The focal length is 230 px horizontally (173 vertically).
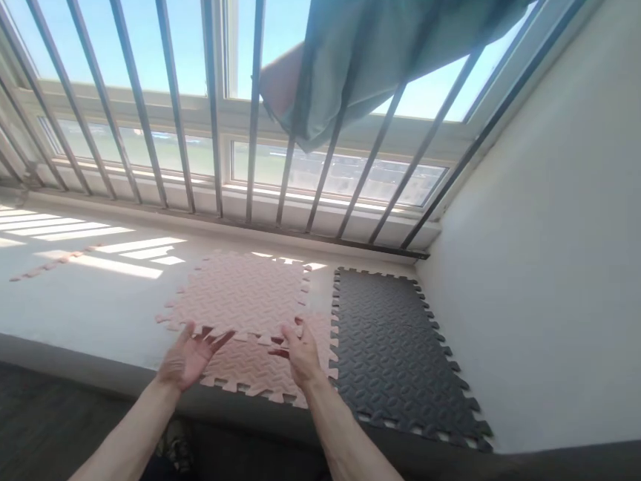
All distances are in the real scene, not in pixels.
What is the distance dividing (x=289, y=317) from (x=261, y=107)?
0.766 metres

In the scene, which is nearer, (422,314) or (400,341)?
(400,341)

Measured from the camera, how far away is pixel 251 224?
0.924 meters

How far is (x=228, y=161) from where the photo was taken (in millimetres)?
895

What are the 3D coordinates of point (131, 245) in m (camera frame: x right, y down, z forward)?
(-0.731, 0.025, 0.788)

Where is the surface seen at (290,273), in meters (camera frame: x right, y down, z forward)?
(-0.082, 0.115, 0.597)

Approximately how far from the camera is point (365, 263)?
0.978 metres

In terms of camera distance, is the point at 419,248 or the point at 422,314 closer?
the point at 422,314

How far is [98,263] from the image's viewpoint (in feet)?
2.208

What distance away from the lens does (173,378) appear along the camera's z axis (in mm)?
323

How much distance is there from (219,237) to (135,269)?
1.157 feet

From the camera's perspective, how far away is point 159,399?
0.292 metres

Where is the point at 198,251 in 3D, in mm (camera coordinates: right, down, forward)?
(-477, 56, 836)

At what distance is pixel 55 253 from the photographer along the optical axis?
67.3cm

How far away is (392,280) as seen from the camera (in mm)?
894

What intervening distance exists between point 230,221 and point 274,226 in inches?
7.99

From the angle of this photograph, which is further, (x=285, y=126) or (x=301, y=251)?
(x=301, y=251)

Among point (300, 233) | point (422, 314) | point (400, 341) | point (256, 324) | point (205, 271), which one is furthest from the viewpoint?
point (300, 233)

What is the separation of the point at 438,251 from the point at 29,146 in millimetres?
1677

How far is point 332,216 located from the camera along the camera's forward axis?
2.902ft

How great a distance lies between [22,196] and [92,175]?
0.469 metres

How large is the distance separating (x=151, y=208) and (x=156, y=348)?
30.33 inches

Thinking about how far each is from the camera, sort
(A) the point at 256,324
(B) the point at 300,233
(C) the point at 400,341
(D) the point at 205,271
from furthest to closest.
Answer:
(B) the point at 300,233 > (C) the point at 400,341 > (D) the point at 205,271 > (A) the point at 256,324
